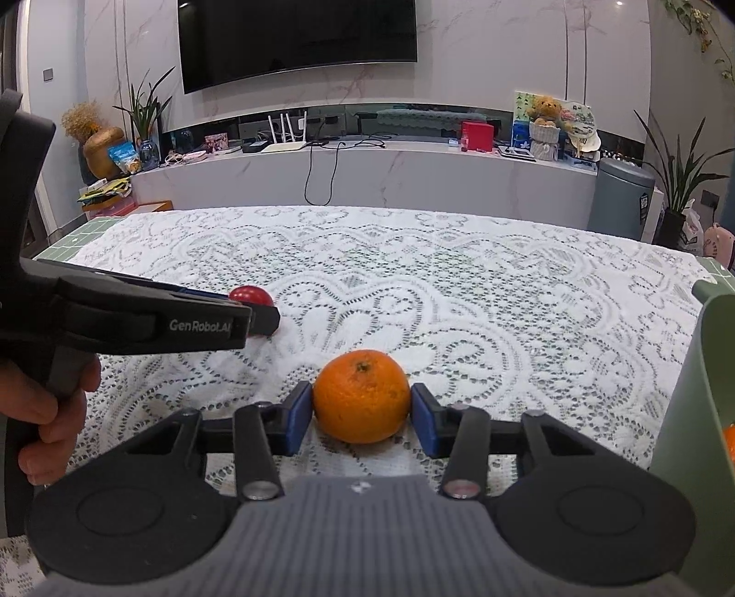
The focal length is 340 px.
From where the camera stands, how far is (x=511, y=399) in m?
0.168

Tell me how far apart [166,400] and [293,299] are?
120 millimetres

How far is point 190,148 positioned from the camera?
69.10 inches

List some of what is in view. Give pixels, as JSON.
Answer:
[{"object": "orange fruit", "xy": [729, 441]}, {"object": "green basket", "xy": [689, 413]}, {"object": "tomato", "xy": [251, 295]}]

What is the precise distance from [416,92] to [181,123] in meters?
1.364

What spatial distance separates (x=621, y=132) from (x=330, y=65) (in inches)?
57.71

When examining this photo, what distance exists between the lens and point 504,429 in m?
0.090

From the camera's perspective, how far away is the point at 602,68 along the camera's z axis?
1.009m

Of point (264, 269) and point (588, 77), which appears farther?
point (588, 77)

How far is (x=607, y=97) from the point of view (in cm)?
108.8

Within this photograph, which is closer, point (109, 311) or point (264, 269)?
point (109, 311)

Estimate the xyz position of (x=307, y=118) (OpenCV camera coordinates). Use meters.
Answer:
(-0.268, -0.925, 1.478)

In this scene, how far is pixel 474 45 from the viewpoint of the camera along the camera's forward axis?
114.0cm

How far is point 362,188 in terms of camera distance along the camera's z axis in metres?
1.411

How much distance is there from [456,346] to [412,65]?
1553 millimetres

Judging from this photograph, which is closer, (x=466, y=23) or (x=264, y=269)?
(x=264, y=269)

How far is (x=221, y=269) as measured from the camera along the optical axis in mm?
301

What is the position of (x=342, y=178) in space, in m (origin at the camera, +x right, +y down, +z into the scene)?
(-0.085, -0.556, 1.400)
